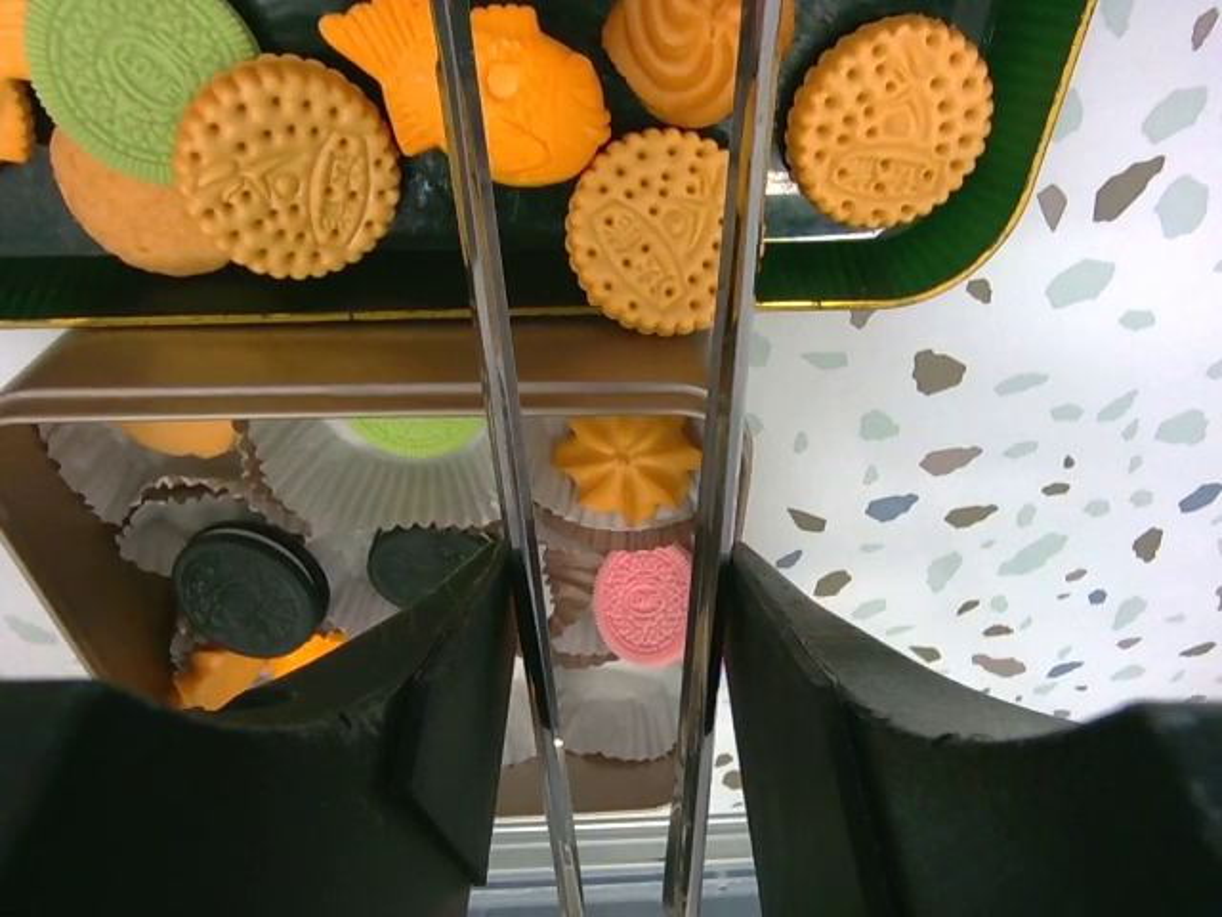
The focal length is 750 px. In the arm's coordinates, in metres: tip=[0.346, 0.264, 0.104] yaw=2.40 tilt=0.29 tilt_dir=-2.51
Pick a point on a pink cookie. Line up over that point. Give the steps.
Pink cookie: pixel (642, 587)
Spot straight below the gripper: (604, 355)
Error right in the image ≈ 0.011 m
Error up in the image ≈ -0.074 m
Image right, in the arm's axes = (cos(yaw), sin(yaw)) = (cos(2.40), sin(2.40)) = (-0.737, 0.675)
Image up, in the arm's axes = (-sin(yaw), cos(yaw)) = (-0.675, -0.737)
Move = error right × image right + error up × image up = 0.011 × (-0.737, 0.675) + (-0.074) × (-0.675, -0.737) = (0.042, 0.062) m
Target = tip + move = (0.346, 0.264) + (0.042, 0.062) = (0.388, 0.326) m
Length of the move = √(0.042² + 0.062²) = 0.075 m
Lined up to begin with (within 0.02 m)? 0.075 ≥ 0.02, so no
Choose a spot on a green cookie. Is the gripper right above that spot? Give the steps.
Green cookie: pixel (417, 438)
Spot straight below the gripper: (604, 355)
Error right in the image ≈ -0.057 m
Error up in the image ≈ -0.021 m
Image right, in the arm's axes = (cos(yaw), sin(yaw)) = (cos(2.40), sin(2.40)) = (-0.737, 0.675)
Image up, in the arm's axes = (-sin(yaw), cos(yaw)) = (-0.675, -0.737)
Move = error right × image right + error up × image up = -0.057 × (-0.737, 0.675) + (-0.021) × (-0.675, -0.737) = (0.056, -0.023) m
Target = tip + move = (0.346, 0.264) + (0.056, -0.023) = (0.402, 0.241) m
Length of the move = √(0.056² + (-0.023)²) = 0.061 m
Lined up (within 0.02 m)? 0.061 ≥ 0.02, so no
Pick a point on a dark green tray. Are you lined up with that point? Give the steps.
Dark green tray: pixel (58, 277)
Spot straight below the gripper: (604, 355)
Error right in the image ≈ -0.139 m
Error up in the image ≈ 0.033 m
Image right, in the arm's axes = (cos(yaw), sin(yaw)) = (cos(2.40), sin(2.40)) = (-0.737, 0.675)
Image up, in the arm's axes = (-sin(yaw), cos(yaw)) = (-0.675, -0.737)
Move = error right × image right + error up × image up = -0.139 × (-0.737, 0.675) + 0.033 × (-0.675, -0.737) = (0.080, -0.118) m
Target = tip + move = (0.346, 0.264) + (0.080, -0.118) = (0.426, 0.146) m
Length of the move = √(0.080² + (-0.118)²) = 0.143 m
Lined up (within 0.02 m)? 0.143 ≥ 0.02, so no
